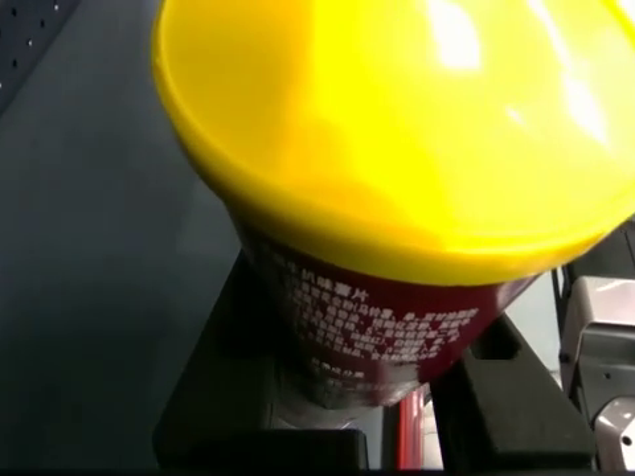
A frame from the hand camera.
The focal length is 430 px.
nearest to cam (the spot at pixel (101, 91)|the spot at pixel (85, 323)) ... spot at pixel (85, 323)
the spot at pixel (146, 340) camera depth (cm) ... 23.8
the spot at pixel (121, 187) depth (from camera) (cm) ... 29.1
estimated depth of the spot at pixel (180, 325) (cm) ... 24.4
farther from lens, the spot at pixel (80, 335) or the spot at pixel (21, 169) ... spot at pixel (21, 169)
